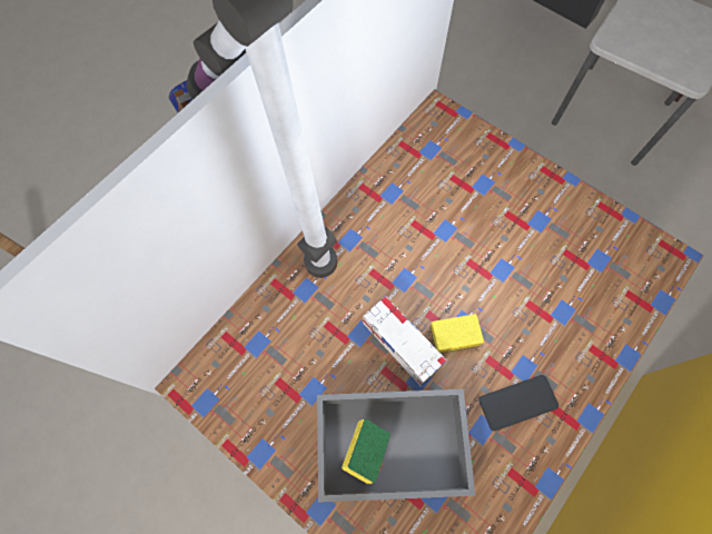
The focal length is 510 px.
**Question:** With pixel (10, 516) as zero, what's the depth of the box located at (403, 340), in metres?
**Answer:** -0.65

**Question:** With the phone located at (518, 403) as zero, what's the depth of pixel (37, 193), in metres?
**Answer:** 1.10

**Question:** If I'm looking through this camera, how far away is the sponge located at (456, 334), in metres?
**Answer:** 1.13

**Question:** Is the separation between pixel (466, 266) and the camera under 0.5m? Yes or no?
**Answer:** No

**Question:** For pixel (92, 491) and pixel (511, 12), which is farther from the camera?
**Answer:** pixel (511, 12)

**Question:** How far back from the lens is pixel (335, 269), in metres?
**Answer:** 1.22

